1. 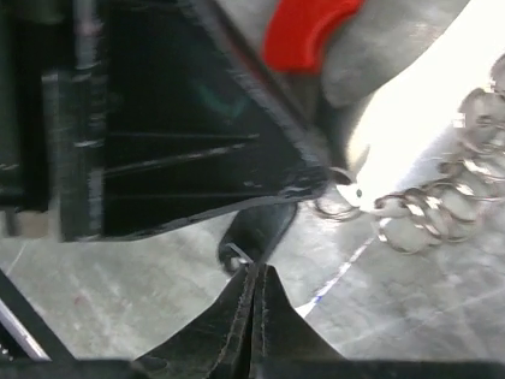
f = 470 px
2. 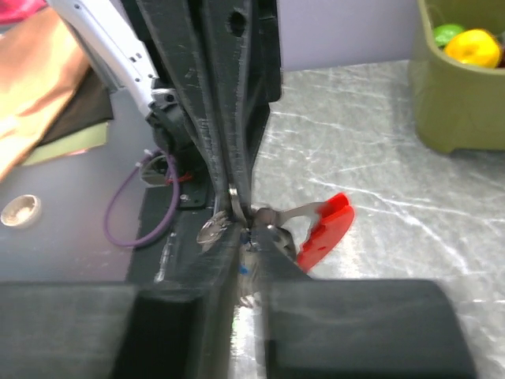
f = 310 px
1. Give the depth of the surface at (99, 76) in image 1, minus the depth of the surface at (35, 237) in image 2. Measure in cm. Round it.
-42 centimeters
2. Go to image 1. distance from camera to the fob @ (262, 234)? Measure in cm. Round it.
approx. 20 centimeters
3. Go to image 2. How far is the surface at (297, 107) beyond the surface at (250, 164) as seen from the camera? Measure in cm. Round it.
approx. 48 centimeters
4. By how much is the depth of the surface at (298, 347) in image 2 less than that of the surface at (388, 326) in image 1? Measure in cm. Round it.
15 centimeters
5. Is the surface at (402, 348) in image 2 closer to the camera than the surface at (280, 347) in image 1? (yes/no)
yes
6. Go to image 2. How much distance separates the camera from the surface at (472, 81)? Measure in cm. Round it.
approx. 38 centimeters
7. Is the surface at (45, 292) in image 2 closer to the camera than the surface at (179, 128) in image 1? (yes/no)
yes
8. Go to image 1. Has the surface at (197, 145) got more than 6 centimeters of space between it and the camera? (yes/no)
yes
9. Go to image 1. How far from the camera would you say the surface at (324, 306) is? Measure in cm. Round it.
approx. 19 centimeters
